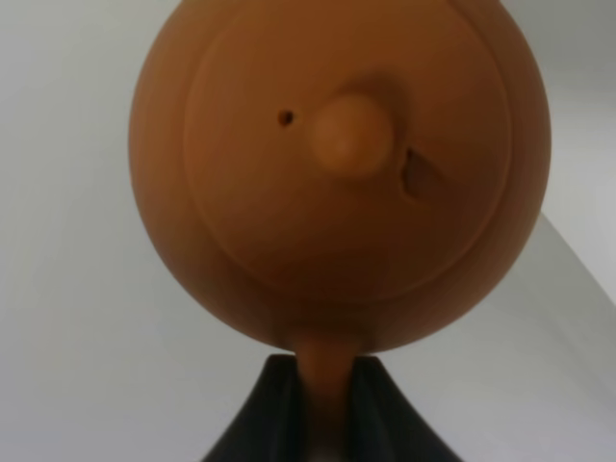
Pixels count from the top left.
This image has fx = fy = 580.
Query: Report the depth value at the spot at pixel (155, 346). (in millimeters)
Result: 360 millimeters
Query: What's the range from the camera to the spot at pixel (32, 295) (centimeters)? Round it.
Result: 34 centimeters
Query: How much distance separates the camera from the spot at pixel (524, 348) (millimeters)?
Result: 344 millimeters
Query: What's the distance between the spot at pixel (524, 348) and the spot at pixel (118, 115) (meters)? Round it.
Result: 0.26 meters
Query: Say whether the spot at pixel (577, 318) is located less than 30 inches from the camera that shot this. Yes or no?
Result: yes
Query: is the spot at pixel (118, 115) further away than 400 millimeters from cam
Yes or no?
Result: no
